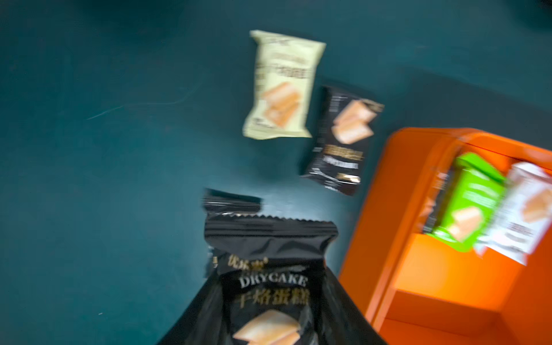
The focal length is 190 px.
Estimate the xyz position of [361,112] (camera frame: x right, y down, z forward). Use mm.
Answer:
(71, -42, 155)

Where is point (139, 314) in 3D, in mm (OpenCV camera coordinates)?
(-140, 143, 202)

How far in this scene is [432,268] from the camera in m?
0.19

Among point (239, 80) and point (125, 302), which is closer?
point (239, 80)

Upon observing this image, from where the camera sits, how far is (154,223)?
183 mm

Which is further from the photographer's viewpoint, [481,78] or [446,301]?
[446,301]

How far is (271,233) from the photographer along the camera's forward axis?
0.07m

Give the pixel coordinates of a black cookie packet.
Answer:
(268, 268)

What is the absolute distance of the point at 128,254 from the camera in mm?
189

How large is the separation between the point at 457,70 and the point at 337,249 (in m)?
0.18

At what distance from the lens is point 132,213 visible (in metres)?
0.18

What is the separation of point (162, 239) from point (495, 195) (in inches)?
12.03

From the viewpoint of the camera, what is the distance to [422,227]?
0.17 metres

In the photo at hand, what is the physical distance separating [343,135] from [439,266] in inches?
6.47

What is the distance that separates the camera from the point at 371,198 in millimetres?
180

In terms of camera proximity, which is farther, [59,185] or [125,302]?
[125,302]

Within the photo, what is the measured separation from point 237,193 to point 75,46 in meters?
0.17

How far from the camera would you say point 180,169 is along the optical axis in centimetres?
17.4

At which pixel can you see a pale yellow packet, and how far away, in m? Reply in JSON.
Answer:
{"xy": [282, 86], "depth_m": 0.147}
